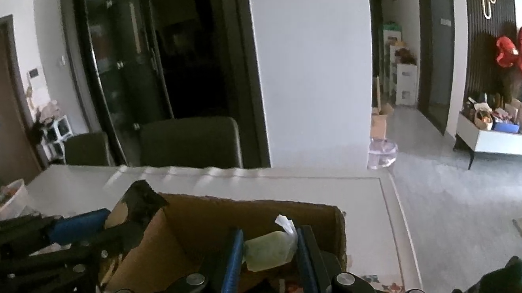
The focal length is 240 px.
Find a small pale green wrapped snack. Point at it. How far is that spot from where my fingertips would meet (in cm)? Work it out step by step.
Where the fingertips would meet: at (271, 234), depth: about 12.9 cm
Small pale green wrapped snack: at (268, 248), depth: about 11.4 cm
Forward = object depth - fingertip depth = 11.4 - 12.9 = -1.5 cm
Right of the fingertips: about -0.2 cm
Down from the fingertips: about 0.3 cm
Total distance = sqrt(forward^2 + right^2 + down^2) = sqrt((-1.5)^2 + (-0.2)^2 + 0.3^2) = 1.5 cm
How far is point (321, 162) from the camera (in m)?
1.426
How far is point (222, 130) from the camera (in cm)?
65.4
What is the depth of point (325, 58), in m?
1.110
